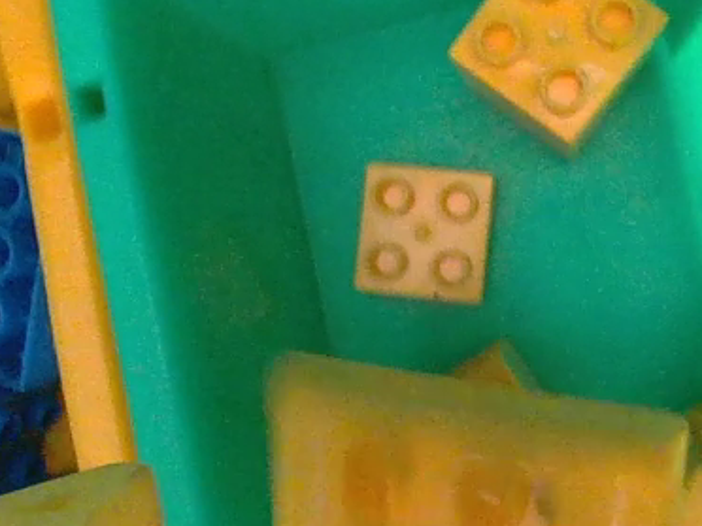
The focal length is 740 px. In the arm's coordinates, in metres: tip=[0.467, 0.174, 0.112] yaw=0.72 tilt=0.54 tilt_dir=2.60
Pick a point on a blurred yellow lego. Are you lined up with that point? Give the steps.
Blurred yellow lego: pixel (472, 511)
Where the gripper would land: (451, 477)
Offset right in the image ≈ 0.002 m
Offset up in the image ≈ -0.005 m
Image right, in the arm's axes = (cos(yaw), sin(yaw)) = (cos(0.72), sin(0.72)) = (0.752, 0.659)
Image up, in the arm's axes = (-sin(yaw), cos(yaw)) = (-0.659, 0.752)
Move = offset right × image right + offset up × image up = 0.002 × (0.752, 0.659) + (-0.005) × (-0.659, 0.752) = (0.005, -0.002) m
Goal = tip + move = (0.467, 0.174) + (0.005, -0.002) = (0.472, 0.172) m
Distance to move = √(0.005² + (-0.002)²) = 0.005 m
Lined up (within 0.02 m)? 0.005 < 0.02, so yes
